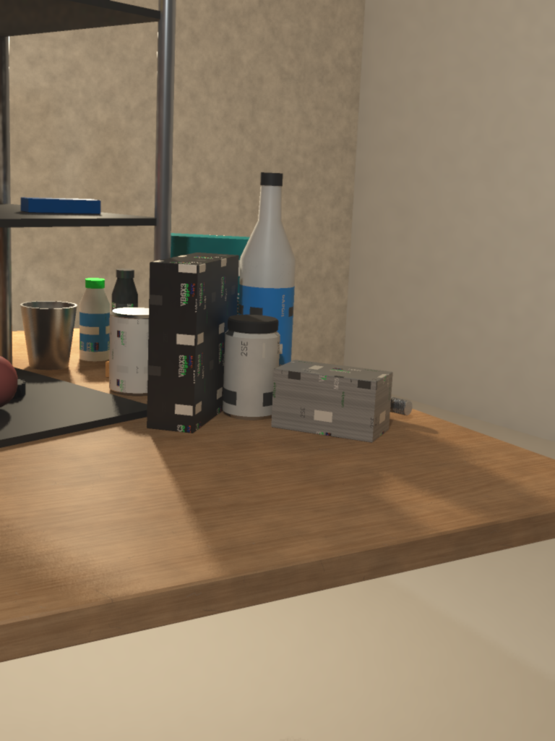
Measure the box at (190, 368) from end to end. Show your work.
Actual size: about 22.8 cm
Edges: (188, 432), (194, 252)
Apparent size = sqrt((194 - 188)^2 + (432 - 252)^2) = 180 px
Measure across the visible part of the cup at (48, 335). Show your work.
Actual size: about 6.9 cm
Edges: (24, 335), (72, 335)
Apparent size = 72 - 24 = 48 px
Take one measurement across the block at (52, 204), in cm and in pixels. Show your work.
Actual size: about 9.4 cm
Edges: (20, 204), (100, 206)
Apparent size = sqrt((100 - 20)^2 + (206 - 204)^2) = 80 px
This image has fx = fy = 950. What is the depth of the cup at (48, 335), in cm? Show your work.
Depth = focal length * actual size / apparent size = 950 * 6.9 / 48 = 136.6 cm
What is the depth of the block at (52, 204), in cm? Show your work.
Depth = focal length * actual size / apparent size = 950 * 9.4 / 80 = 111.6 cm
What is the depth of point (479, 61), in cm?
439.6
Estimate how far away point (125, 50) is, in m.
4.19
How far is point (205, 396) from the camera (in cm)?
114.2
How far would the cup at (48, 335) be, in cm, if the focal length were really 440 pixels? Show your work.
Depth = focal length * actual size / apparent size = 440 * 6.9 / 48 = 63.2 cm
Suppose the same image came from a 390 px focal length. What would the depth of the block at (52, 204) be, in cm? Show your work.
Depth = focal length * actual size / apparent size = 390 * 9.4 / 80 = 45.8 cm
